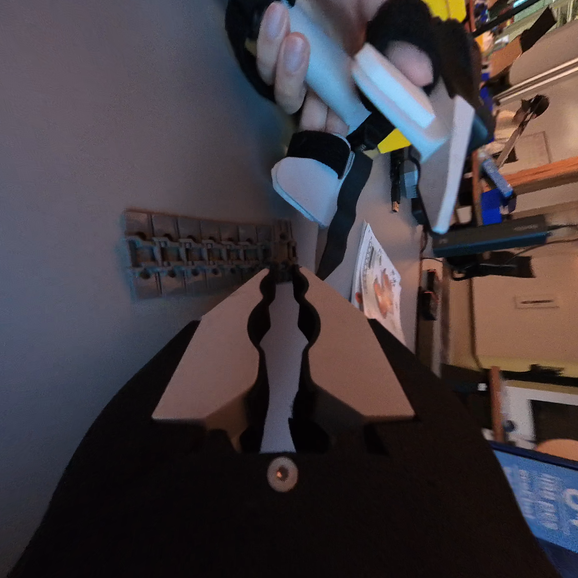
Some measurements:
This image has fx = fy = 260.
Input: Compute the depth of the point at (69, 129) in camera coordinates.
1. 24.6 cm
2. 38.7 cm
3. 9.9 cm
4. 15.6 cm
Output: 3.
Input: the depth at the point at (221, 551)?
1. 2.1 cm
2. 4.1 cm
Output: 2.
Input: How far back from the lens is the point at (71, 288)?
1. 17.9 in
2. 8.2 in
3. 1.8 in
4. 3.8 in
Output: 4.
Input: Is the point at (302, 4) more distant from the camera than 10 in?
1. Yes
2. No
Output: 2.
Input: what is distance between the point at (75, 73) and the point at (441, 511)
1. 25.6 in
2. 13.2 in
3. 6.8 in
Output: 3.
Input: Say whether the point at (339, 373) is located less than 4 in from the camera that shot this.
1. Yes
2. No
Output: 1.
